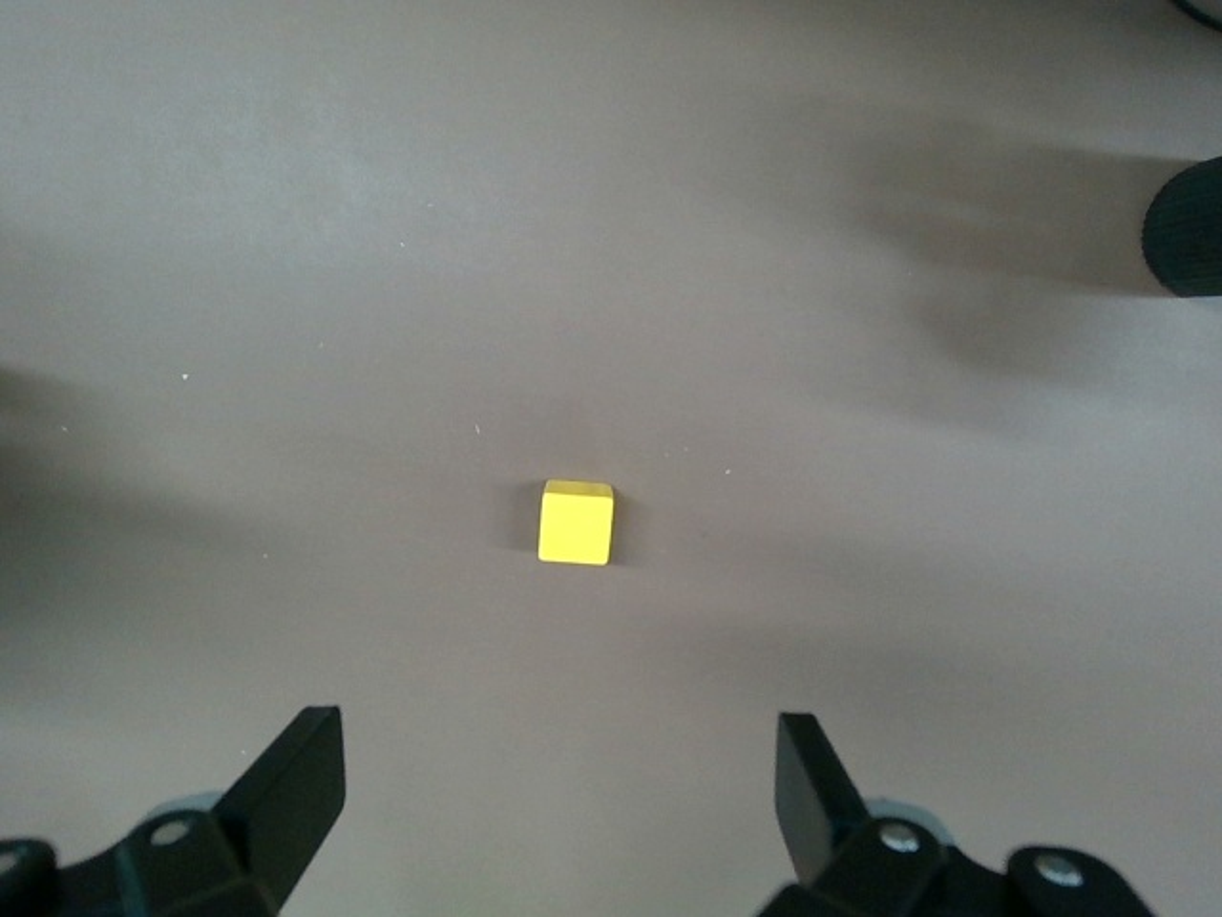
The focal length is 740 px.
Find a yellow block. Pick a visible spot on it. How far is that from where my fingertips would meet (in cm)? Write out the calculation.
Where the fingertips would meet: pixel (567, 730), depth ≈ 16.4 cm
Yellow block: pixel (575, 526), depth ≈ 51.9 cm
Forward = object depth − fingertip depth = 51.9 − 16.4 = 35.5 cm
Right of the fingertips ≈ -1.7 cm
Down from the fingertips ≈ -1.4 cm
Total distance = √(forward² + right² + down²) = √(35.5² + (-1.7)² + (-1.4)²) = 35.6 cm
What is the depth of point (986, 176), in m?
0.522
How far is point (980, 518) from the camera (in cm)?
56.5
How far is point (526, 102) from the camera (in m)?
0.514
